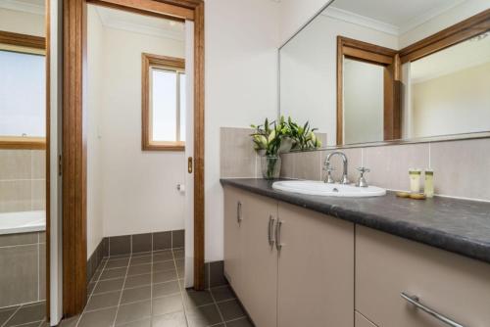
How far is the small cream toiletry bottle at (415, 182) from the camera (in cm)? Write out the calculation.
Edges: (414, 169), (414, 192)
Real span ≈ 9.2 cm
Apparent span = 192 − 169 = 23 px
Focal length ≈ 220 px
Distance from the camera = focal length × real span ÷ apparent span = 220 × 9.2 ÷ 23 = 88.0 cm
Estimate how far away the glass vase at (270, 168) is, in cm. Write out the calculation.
Edges: (270, 155), (270, 179)
Real span ≈ 18.8 cm
Apparent span = 179 − 155 = 24 px
Distance from the camera = focal length × real span ÷ apparent span = 220 × 18.8 ÷ 24 = 172.3 cm
